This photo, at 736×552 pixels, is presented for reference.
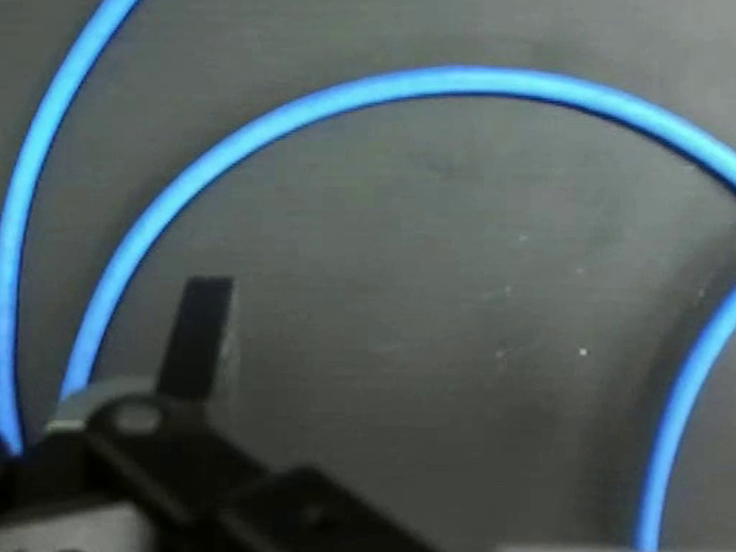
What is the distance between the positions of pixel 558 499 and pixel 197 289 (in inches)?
5.43

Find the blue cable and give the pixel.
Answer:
(461,81)

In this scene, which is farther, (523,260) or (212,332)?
(523,260)

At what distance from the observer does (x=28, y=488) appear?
112 mm

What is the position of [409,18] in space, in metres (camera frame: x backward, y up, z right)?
(-0.238, 0.059, 0.009)

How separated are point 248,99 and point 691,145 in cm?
10.0

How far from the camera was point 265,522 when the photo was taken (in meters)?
0.09

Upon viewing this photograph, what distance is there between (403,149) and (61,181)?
0.08m

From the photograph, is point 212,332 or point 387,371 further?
point 387,371

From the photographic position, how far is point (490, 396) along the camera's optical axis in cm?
25.4

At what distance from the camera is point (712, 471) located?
25.4cm

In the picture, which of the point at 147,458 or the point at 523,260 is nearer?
the point at 147,458

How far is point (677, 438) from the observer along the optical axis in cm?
24.7

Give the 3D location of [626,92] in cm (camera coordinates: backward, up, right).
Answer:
(-23.8, 4.1, 5.8)

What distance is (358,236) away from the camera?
24.8 centimetres

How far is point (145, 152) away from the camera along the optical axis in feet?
0.81

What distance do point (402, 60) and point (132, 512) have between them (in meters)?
0.15

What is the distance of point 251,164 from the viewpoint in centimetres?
24.6
